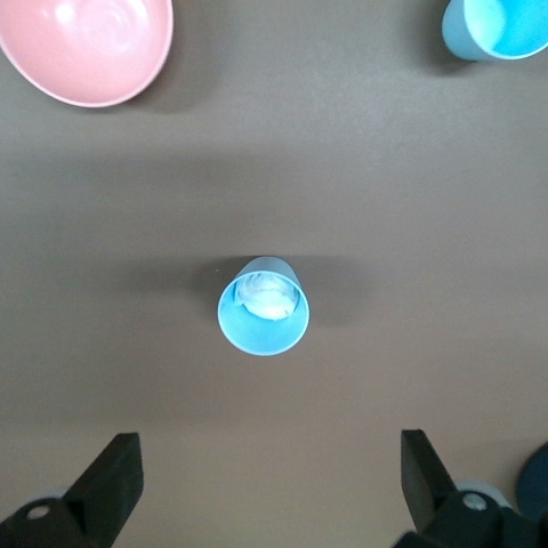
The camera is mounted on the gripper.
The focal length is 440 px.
Taking max over x of the image's centre point and the light-blue cup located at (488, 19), which would be picked, the object or the centre?
=> the object
If this photo were rotated 90 degrees counterclockwise, would the light-blue cup end up nearer the top or bottom?
=> top
Which side of the pink bowl located at (89, 51) would you tap to send it toward the middle of the picture, left or right?
=> left
